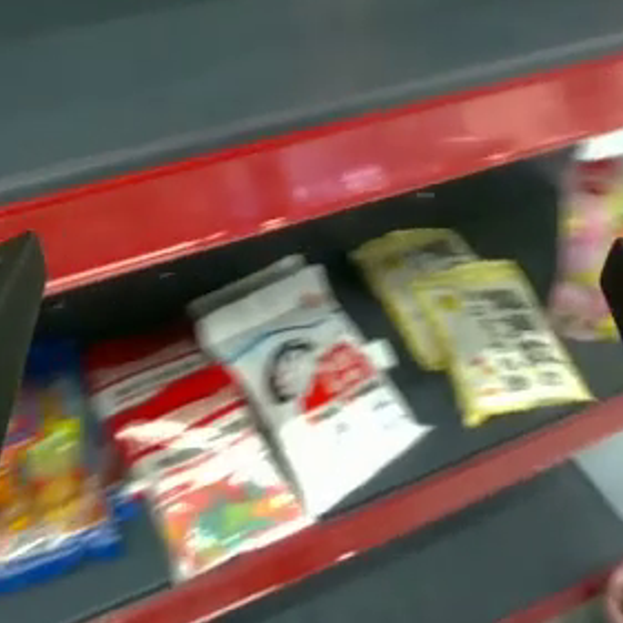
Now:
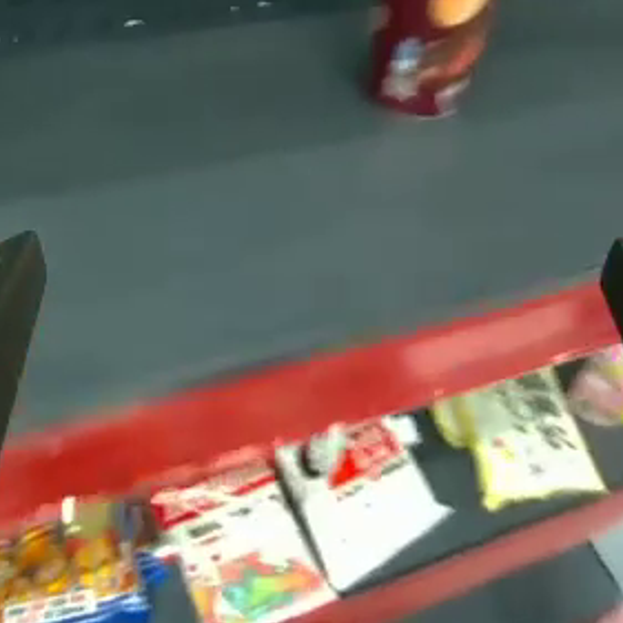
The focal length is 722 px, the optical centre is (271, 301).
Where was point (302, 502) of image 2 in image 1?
[273, 426]
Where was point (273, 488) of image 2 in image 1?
[242, 413]
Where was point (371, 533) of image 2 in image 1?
[348, 455]
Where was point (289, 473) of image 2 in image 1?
[257, 398]
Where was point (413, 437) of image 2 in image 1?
[386, 360]
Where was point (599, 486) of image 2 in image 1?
[586, 395]
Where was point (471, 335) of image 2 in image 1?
[376, 126]
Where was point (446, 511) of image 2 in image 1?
[426, 428]
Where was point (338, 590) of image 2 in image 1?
[317, 514]
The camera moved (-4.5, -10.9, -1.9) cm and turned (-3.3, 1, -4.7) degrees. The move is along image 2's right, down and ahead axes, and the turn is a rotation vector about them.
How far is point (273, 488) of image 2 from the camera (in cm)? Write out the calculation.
Match in image 1: (242, 413)
Lens distortion: small
With the camera's turn undone = (242, 413) rotated by (3.3, -1, 4.7) degrees = (222, 368)
Parallax in y = 368 - 488 = -120 px
Pixels from centre = 368 - 301 = 67 px
Depth = (focal length · move down - pixels from centre · move ahead) / parallax = (722 · (-10.9) - 67 · (-1.9)) / (-120) = (-7869.8 - (-127.3)) / (-120) = -7742.5 / (-120) = 64.5 cm
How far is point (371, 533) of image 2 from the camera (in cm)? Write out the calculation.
Match in image 1: (348, 455)
Lens distortion: small
With the camera's turn undone = (348, 455) rotated by (3.3, -1, 4.7) degrees = (324, 417)
Parallax in y = 417 - 533 = -116 px
Pixels from centre = 417 - 301 = 116 px
Depth = (focal length · move down - pixels from centre · move ahead) / parallax = (722 · (-10.9) - 116 · (-1.9)) / (-116) = (-7869.8 - (-220.4)) / (-116) = -7649.4 / (-116) = 65.9 cm
